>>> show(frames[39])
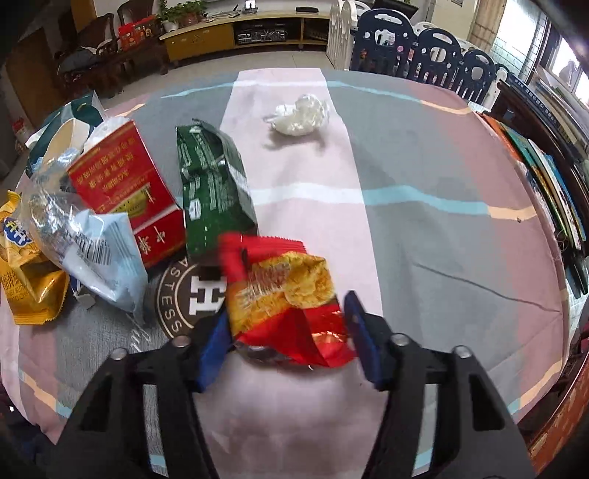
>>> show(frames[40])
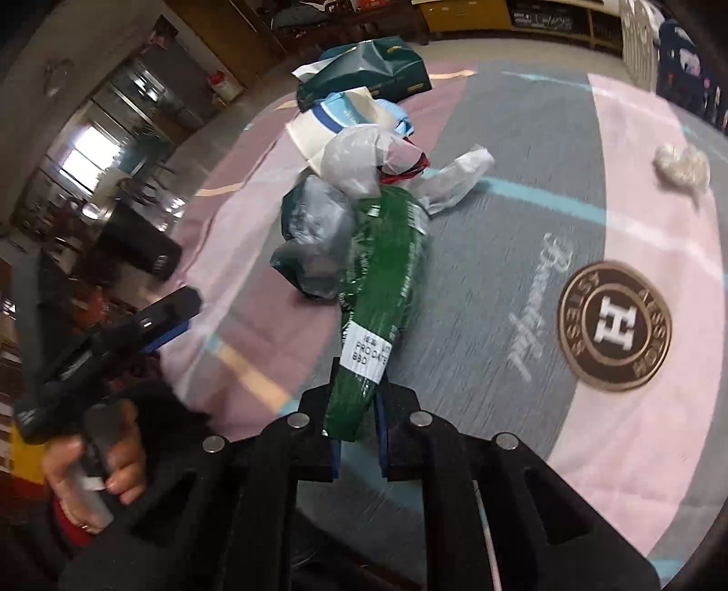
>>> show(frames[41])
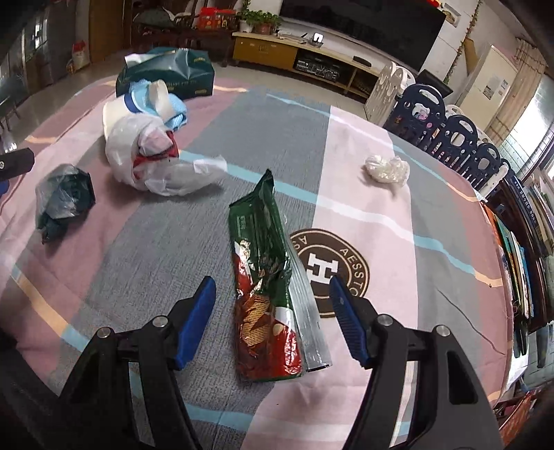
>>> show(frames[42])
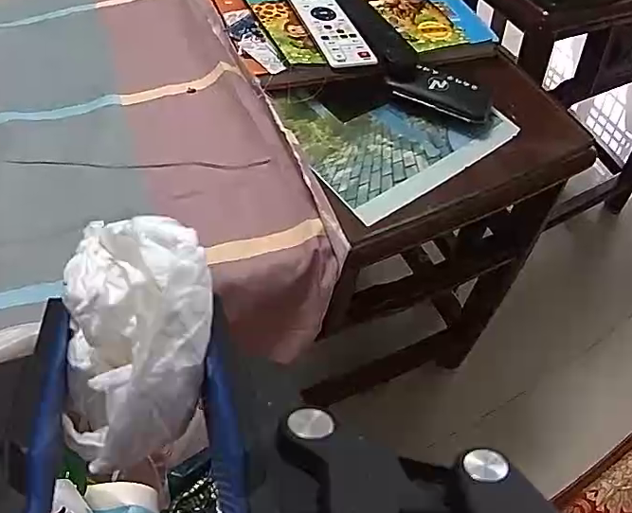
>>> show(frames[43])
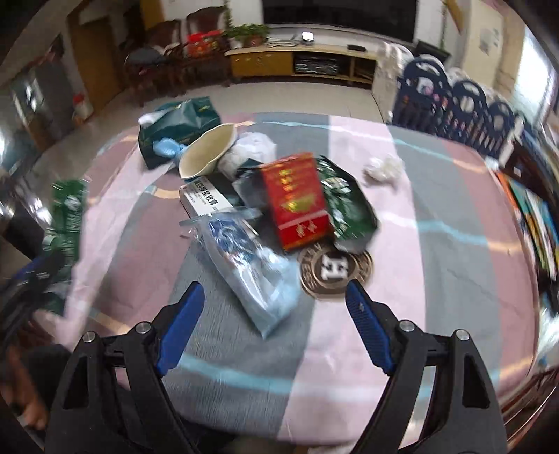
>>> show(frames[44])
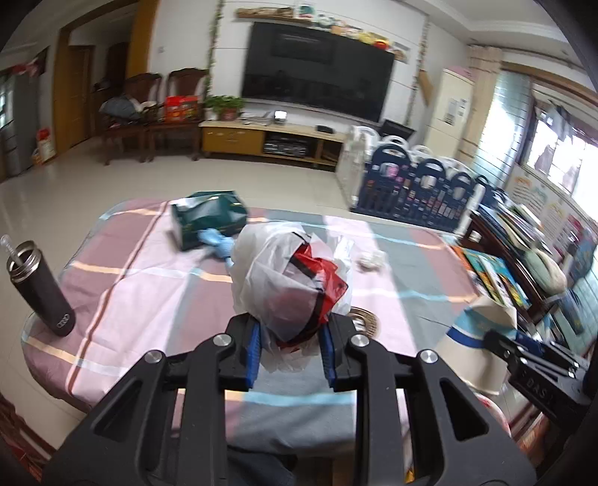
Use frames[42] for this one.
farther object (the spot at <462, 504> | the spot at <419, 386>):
the spot at <419, 386>
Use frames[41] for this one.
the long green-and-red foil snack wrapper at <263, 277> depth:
5.2 inches
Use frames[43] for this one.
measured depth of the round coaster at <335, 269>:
8.7 inches
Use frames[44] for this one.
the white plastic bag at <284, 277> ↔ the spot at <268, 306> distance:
0.6 inches
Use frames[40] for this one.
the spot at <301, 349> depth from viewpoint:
7.5 inches
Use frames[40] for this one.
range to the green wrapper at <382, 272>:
4.2 inches
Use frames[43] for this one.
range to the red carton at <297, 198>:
8.4 inches
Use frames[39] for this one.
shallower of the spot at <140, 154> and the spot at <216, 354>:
the spot at <216, 354>
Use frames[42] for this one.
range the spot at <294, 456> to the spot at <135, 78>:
20.8 inches
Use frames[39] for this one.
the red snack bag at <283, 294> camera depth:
4.1 inches
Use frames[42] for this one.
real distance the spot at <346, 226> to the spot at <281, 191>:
2.3 inches
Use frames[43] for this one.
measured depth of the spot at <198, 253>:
9.4 inches
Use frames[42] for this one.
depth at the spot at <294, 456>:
3.3 inches
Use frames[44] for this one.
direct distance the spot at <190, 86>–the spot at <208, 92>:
10.2 inches
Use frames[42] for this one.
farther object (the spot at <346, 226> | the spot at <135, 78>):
the spot at <135, 78>
